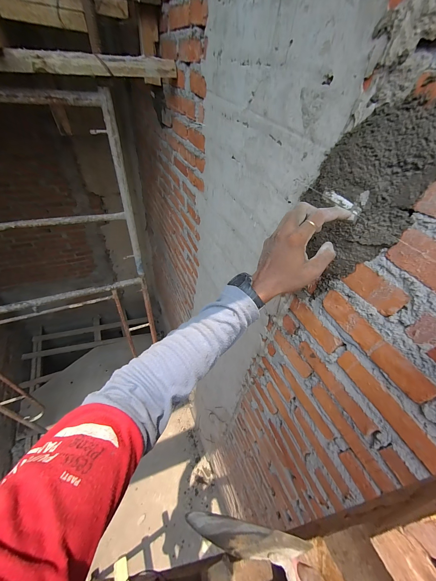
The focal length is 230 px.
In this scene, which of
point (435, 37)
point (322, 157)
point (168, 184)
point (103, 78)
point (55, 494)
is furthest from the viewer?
point (168, 184)

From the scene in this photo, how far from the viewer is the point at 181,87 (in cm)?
81.0

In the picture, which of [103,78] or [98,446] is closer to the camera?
[98,446]

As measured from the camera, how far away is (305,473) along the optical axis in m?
0.645

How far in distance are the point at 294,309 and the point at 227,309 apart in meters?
0.262

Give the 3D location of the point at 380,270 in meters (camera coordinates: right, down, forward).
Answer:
(0.236, -0.029, 0.329)

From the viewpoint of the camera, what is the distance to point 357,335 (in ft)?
1.269

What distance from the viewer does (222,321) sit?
0.315 metres

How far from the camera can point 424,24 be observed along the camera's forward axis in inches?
9.01

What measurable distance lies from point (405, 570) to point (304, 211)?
34.3cm

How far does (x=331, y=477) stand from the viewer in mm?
544

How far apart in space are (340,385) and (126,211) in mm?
1133

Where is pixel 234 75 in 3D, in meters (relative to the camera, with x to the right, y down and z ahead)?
(0.037, -0.488, 0.514)

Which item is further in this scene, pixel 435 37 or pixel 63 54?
pixel 63 54

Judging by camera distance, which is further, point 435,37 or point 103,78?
point 103,78

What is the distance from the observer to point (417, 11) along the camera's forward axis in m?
0.232

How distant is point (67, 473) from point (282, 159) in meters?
0.538

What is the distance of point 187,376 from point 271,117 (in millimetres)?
497

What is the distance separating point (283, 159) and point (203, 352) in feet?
1.287

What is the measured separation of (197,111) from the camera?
2.427ft

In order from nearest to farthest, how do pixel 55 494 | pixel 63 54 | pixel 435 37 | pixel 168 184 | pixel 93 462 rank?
pixel 55 494, pixel 93 462, pixel 435 37, pixel 63 54, pixel 168 184

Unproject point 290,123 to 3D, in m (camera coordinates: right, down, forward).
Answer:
(0.130, -0.300, 0.405)

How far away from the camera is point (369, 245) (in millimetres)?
327
